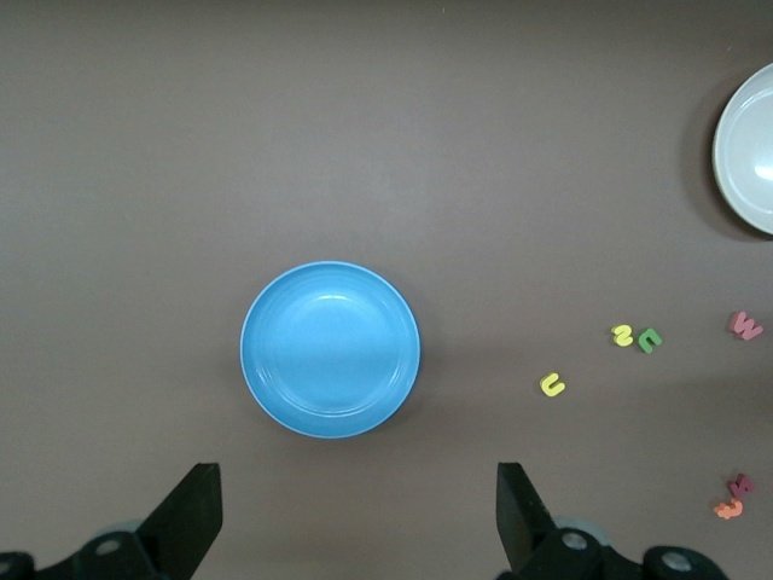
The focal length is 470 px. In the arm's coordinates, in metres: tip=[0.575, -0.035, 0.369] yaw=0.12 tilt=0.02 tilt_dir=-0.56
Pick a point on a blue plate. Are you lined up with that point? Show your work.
Blue plate: at (331, 349)
Where the gripper would land: (375, 317)
Error right in the picture ~ -0.051 m
Error up in the picture ~ -0.036 m
Picture right, in the arm's axes = (cos(yaw), sin(yaw)) = (cos(0.12), sin(0.12)) = (0.993, 0.120)
Picture up, in the arm's axes = (-sin(yaw), cos(yaw)) = (-0.120, 0.993)
Move = error right * picture right + error up * picture up = -0.051 * (0.993, 0.120) + (-0.036) * (-0.120, 0.993) = (-0.046, -0.042) m
Target = tip + move = (0.575, -0.035) + (-0.046, -0.042) = (0.529, -0.077) m
Distance to move = sqrt((-0.046)**2 + (-0.042)**2) = 0.062 m
Lined up (within 0.02 m)? 0.062 >= 0.02, so no
